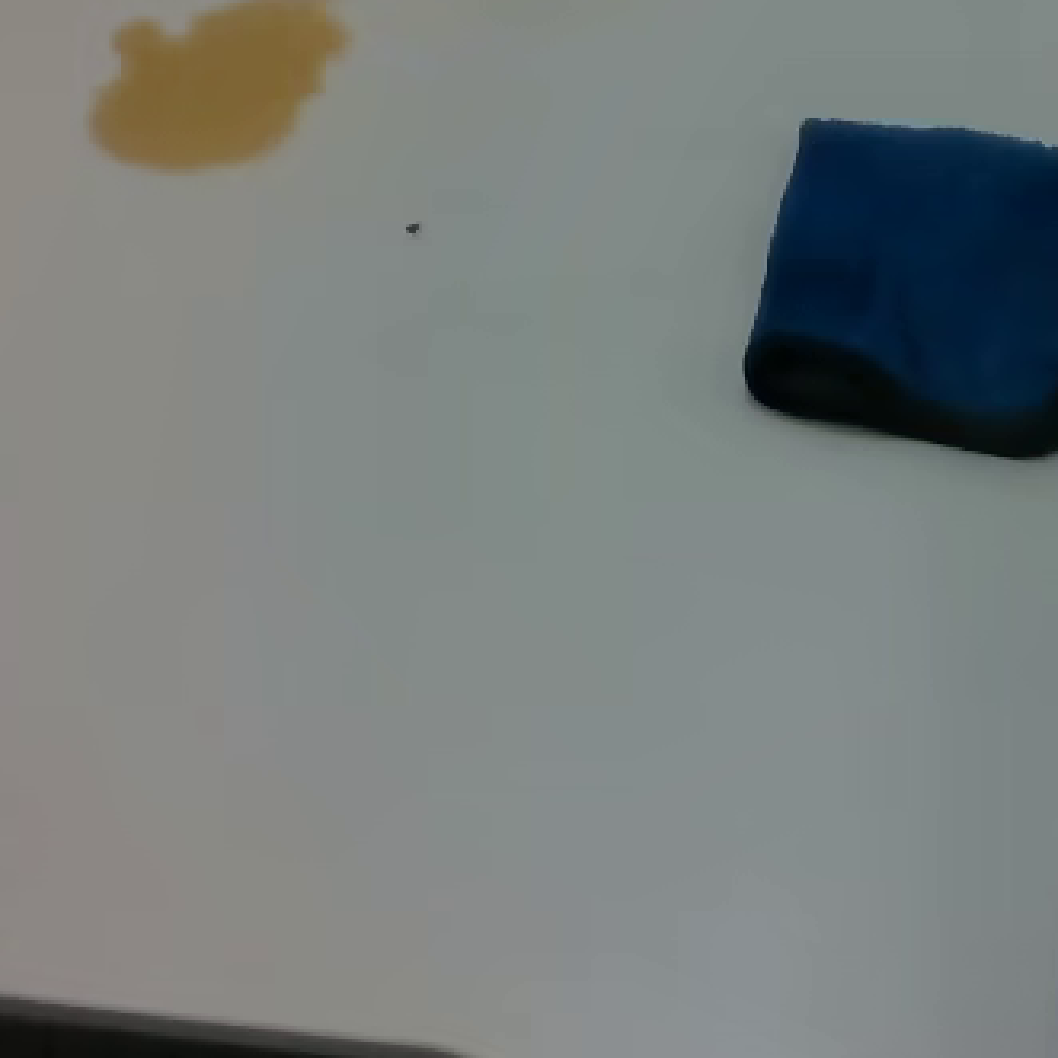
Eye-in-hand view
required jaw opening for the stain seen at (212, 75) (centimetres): 7.8
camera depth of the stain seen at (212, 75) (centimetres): 61.7
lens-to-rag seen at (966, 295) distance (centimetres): 55.7
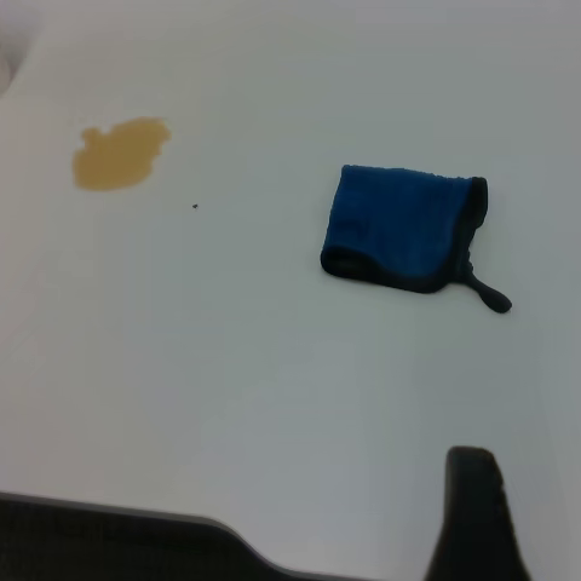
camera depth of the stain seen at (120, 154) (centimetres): 61.4
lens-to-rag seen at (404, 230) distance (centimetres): 55.7
